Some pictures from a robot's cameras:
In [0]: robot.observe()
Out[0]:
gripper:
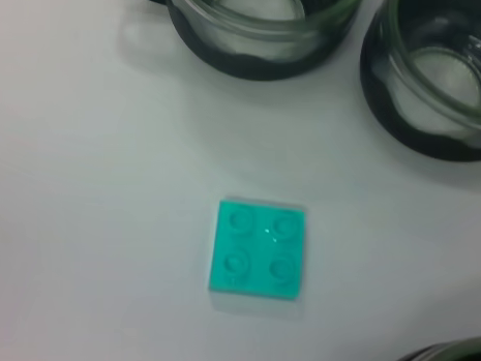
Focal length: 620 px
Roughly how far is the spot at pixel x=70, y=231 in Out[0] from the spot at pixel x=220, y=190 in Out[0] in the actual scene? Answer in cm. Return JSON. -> {"result_cm": 6}
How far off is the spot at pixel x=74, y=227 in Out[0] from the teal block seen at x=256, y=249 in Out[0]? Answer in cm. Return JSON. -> {"result_cm": 7}
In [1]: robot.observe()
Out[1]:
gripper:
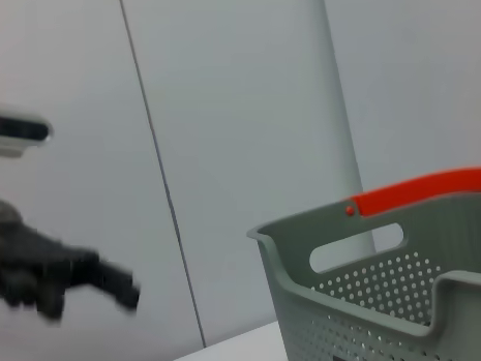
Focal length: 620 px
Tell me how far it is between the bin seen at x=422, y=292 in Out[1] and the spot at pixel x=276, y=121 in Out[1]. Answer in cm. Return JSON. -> {"result_cm": 38}
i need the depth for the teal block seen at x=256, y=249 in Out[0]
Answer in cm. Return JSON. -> {"result_cm": 22}
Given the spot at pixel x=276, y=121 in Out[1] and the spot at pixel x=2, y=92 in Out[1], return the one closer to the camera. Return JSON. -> {"result": "spot at pixel x=2, y=92 in Out[1]"}
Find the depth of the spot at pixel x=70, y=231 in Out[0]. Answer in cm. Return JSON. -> {"result_cm": 23}
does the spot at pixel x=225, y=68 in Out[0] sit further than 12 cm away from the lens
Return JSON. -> {"result": true}
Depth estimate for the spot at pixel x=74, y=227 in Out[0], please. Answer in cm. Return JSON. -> {"result_cm": 23}
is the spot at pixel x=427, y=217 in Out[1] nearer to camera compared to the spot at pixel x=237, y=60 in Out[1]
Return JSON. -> {"result": true}
